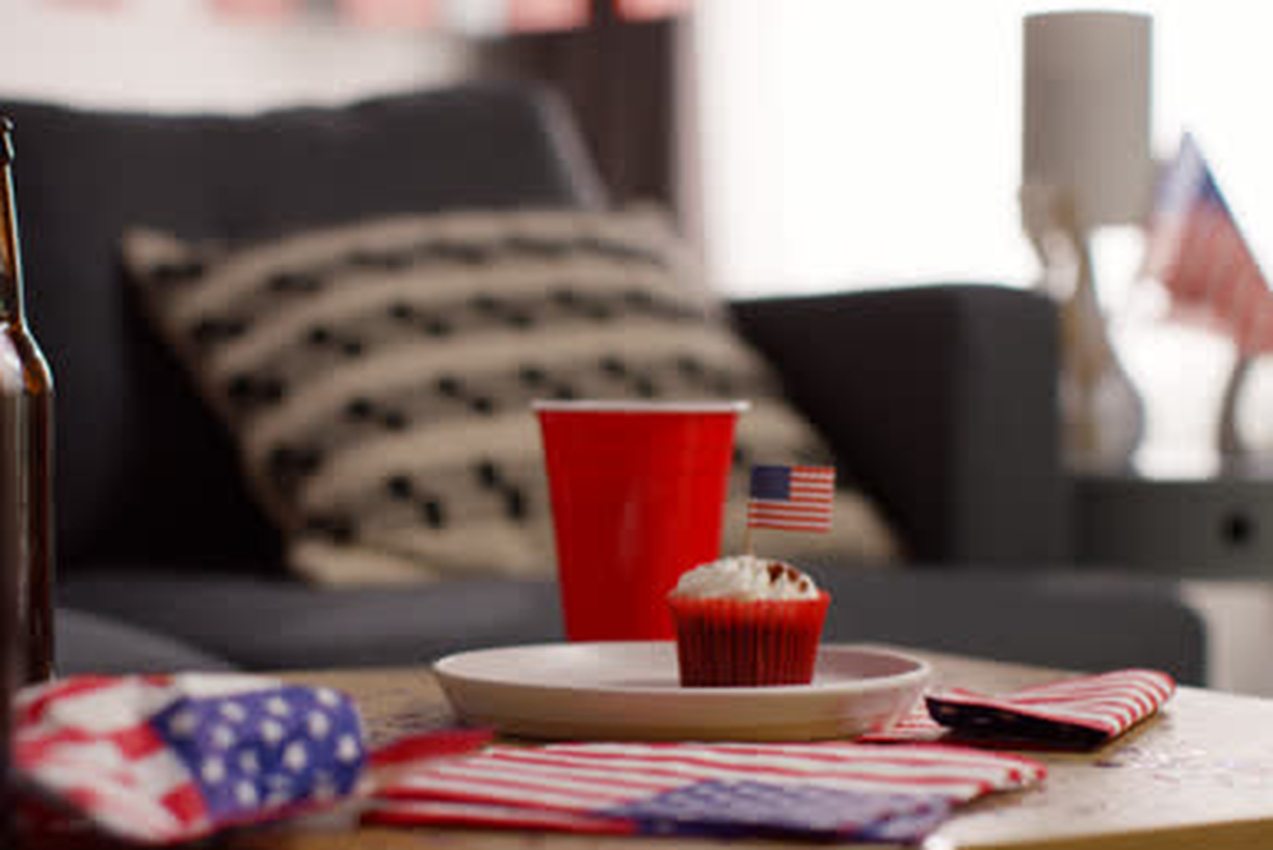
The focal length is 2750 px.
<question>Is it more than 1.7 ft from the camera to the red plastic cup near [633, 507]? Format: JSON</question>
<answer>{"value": true}</answer>
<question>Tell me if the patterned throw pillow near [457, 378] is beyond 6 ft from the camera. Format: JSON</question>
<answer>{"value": true}</answer>
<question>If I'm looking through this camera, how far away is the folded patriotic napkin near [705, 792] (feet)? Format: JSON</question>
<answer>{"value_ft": 3.2}</answer>
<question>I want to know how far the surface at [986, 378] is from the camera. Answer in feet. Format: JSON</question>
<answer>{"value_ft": 7.4}</answer>
